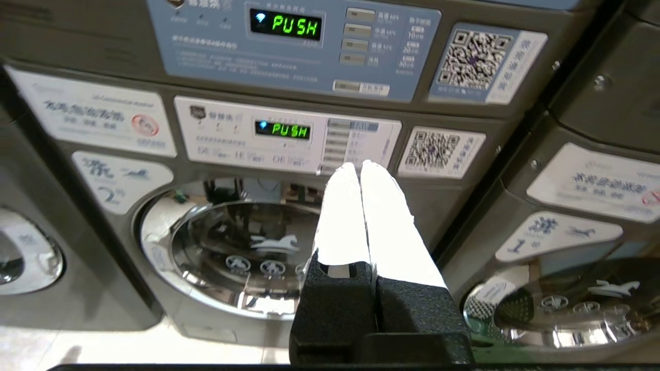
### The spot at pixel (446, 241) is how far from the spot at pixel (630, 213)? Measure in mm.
301 mm

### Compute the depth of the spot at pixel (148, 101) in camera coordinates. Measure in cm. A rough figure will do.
40 cm

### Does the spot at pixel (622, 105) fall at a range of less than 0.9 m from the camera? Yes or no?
yes

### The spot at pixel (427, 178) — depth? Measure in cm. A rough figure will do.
51 cm

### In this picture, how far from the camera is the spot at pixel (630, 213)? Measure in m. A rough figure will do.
0.50 m

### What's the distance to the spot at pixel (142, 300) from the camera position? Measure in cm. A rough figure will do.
97 cm

